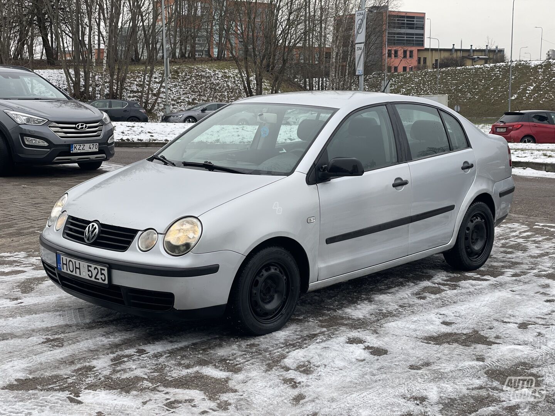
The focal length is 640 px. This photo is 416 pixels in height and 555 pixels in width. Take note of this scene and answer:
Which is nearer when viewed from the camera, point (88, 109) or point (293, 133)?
point (293, 133)

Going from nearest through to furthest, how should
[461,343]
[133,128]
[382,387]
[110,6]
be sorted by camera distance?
[382,387], [461,343], [133,128], [110,6]

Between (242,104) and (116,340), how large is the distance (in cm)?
231

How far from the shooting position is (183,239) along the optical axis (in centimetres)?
371

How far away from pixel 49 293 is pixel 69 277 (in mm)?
963

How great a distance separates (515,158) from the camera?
16219mm

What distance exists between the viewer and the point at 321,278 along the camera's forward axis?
14.4 ft

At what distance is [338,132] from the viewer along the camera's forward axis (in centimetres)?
466

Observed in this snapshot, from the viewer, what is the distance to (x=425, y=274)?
18.9 ft

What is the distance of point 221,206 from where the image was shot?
3.82 m

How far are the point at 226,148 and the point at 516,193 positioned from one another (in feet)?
24.4

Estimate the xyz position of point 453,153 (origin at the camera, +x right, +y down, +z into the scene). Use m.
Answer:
(1.52, -0.47, 5.58)

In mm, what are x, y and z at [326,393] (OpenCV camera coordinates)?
(252, 949, 3297)

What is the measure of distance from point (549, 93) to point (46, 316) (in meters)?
63.8

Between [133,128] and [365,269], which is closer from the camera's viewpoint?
[365,269]

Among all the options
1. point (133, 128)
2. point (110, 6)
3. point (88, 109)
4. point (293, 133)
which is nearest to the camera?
point (293, 133)

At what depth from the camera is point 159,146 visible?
1911cm

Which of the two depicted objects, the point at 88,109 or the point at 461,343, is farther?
the point at 88,109

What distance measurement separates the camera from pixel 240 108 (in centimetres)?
531

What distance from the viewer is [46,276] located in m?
5.35

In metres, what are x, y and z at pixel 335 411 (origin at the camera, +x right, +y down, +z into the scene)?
(0.28, 0.98, 3.08)

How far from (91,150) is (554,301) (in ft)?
26.6

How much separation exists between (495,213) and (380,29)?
49.0 m
